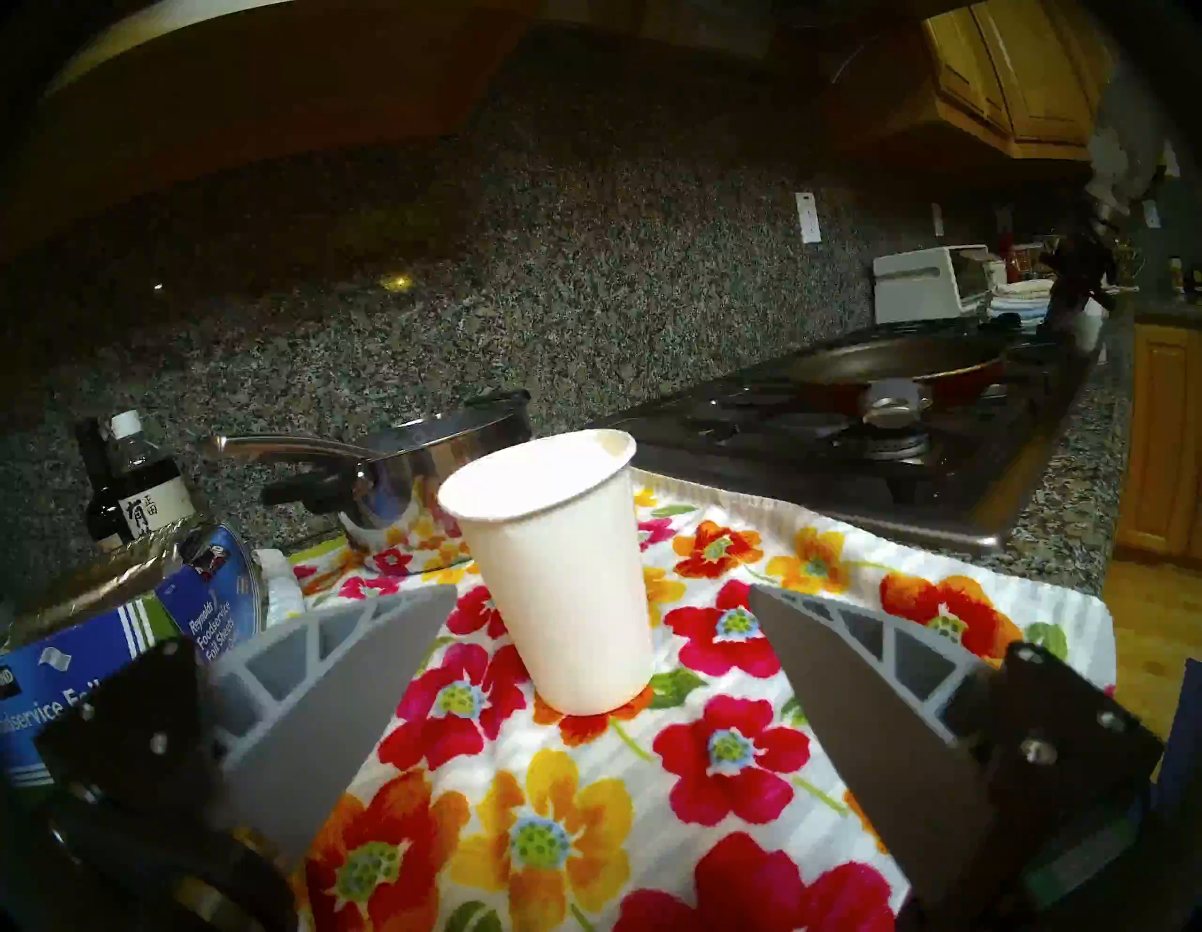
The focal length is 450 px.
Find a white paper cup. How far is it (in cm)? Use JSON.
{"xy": [544, 509], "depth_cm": 14.8}
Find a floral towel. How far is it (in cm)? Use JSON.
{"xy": [695, 807], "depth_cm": 13.9}
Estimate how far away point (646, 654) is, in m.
0.196
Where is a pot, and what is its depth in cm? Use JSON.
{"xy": [381, 483], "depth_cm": 33.3}
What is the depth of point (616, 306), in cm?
72.6
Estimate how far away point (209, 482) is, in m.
0.470
